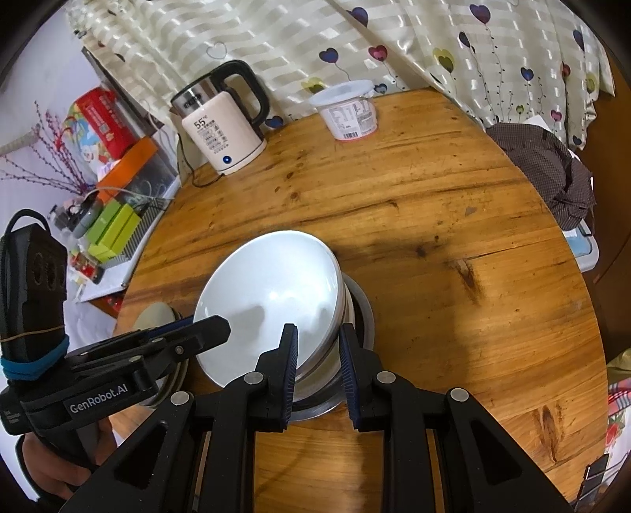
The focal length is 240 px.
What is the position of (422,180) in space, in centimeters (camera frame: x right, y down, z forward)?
(13.4, -10.9, 26.8)

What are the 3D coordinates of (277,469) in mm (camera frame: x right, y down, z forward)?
(-32, 173, 153)

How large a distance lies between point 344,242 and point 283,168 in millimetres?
237

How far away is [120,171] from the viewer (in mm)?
536

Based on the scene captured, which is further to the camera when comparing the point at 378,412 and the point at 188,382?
the point at 188,382

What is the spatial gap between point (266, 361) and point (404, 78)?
69.6 cm

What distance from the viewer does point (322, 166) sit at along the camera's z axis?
0.369 m

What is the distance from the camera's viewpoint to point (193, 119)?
0.396 metres

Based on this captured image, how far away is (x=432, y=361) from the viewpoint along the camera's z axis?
162mm

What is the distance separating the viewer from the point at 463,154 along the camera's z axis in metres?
0.264

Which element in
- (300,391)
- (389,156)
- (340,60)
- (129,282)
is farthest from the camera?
(129,282)

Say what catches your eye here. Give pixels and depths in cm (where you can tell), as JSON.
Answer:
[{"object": "white plastic tub", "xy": [349, 111], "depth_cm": 32.7}, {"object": "white bowl", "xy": [272, 284], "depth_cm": 18.9}, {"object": "electric kettle", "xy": [225, 126], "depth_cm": 42.9}, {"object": "metal bowl", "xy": [358, 307]}]

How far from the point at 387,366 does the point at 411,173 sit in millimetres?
237

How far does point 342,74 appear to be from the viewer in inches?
18.92

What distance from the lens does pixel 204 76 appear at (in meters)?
0.348

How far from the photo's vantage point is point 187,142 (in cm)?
57.4

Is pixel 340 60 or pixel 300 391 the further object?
pixel 340 60

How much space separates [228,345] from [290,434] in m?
0.094
